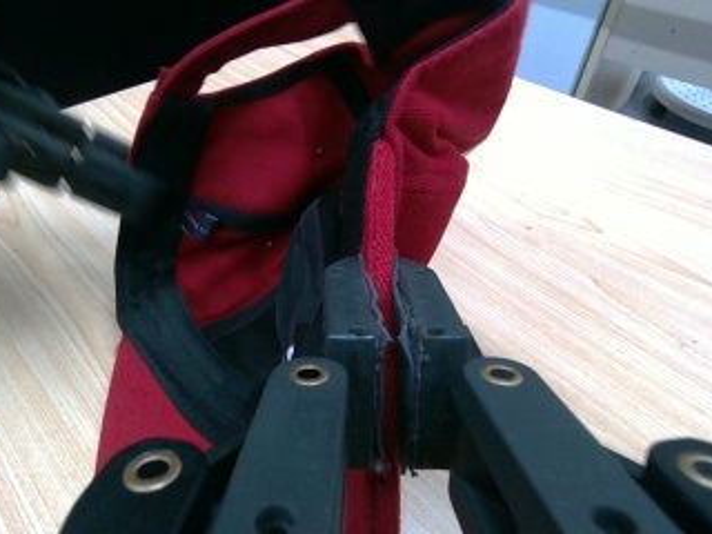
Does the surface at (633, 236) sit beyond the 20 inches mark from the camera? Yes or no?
No.
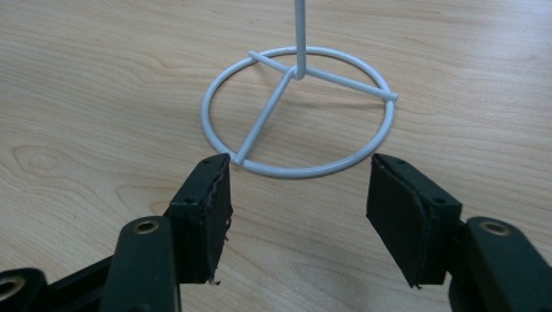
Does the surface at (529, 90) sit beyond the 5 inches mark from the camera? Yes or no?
Yes.
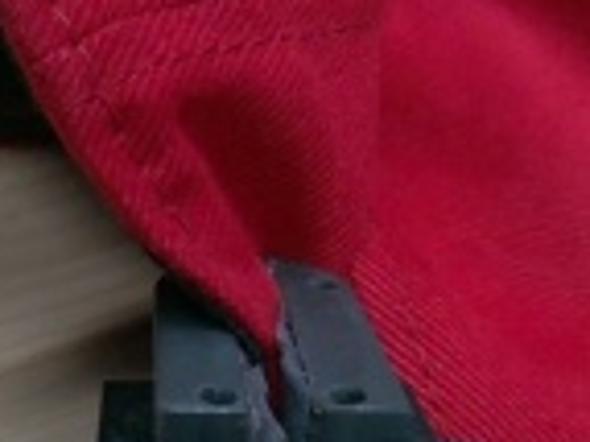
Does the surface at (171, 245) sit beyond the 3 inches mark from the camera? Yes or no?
Yes.
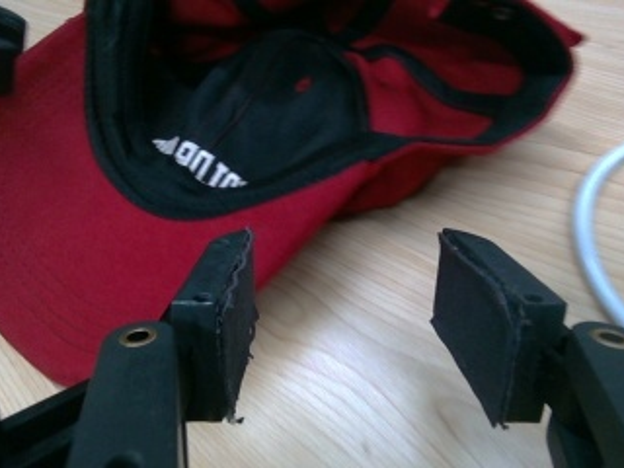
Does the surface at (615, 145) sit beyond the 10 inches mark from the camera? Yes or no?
No.
